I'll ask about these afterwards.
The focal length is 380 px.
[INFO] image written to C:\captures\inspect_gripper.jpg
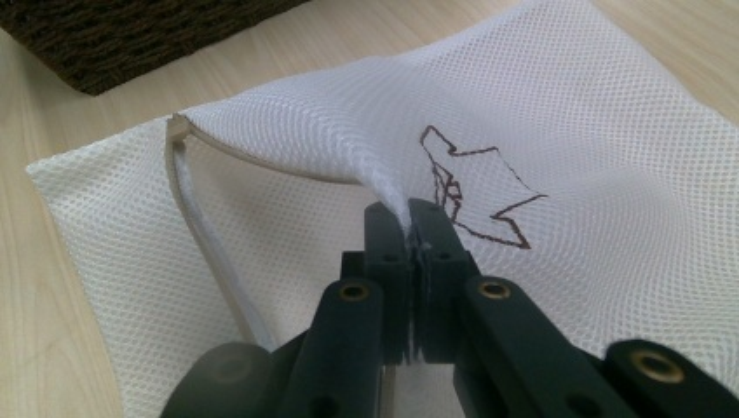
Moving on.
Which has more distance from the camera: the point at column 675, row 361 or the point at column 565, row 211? the point at column 565, row 211
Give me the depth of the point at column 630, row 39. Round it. 27 cm
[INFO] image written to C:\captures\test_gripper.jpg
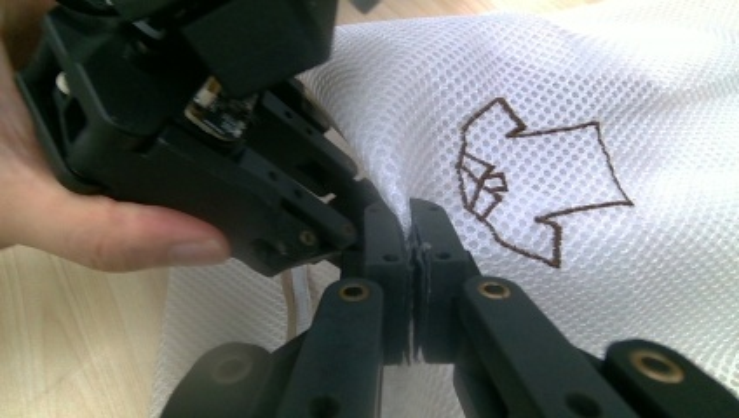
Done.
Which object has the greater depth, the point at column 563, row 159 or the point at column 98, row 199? the point at column 563, row 159
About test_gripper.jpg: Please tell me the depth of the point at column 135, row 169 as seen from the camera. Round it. 7 cm
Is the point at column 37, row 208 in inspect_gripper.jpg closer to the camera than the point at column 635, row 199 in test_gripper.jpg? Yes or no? no
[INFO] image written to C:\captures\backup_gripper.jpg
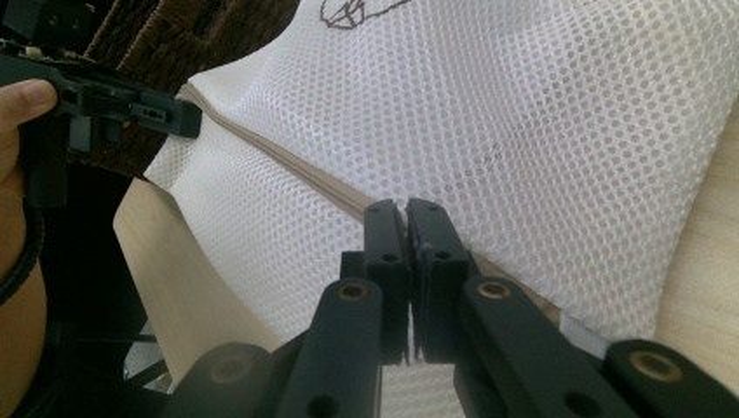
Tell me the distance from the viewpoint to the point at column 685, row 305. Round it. 12 cm
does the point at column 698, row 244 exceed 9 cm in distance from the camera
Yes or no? yes
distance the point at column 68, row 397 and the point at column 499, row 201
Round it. 50 cm
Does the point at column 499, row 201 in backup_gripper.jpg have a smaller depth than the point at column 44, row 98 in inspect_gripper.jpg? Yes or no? yes
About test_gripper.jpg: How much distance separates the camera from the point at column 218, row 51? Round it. 7 cm
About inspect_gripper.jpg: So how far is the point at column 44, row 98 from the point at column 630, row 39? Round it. 44 cm
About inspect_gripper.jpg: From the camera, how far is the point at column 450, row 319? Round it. 8 cm
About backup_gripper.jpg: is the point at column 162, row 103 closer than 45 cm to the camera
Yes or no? yes
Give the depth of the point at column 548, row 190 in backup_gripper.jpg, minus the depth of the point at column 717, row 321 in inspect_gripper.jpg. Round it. -7 cm
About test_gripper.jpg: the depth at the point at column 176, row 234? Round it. 8 cm
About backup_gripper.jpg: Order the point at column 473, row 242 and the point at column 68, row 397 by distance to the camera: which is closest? the point at column 473, row 242
